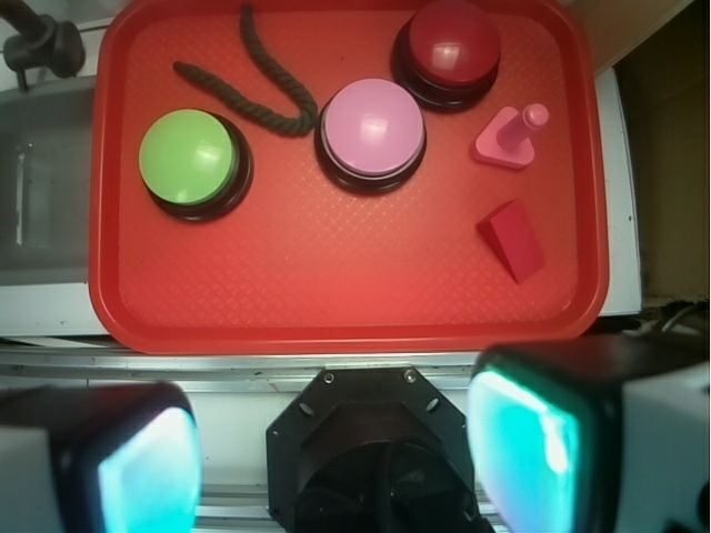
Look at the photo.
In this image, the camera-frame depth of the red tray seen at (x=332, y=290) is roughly 0.28 m.
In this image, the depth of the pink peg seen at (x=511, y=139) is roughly 0.27 m.
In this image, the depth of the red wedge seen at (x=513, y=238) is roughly 0.28 m.
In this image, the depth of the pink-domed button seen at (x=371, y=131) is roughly 0.25 m.
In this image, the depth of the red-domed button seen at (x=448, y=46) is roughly 0.26 m.
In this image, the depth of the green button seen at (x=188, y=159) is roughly 0.25 m.
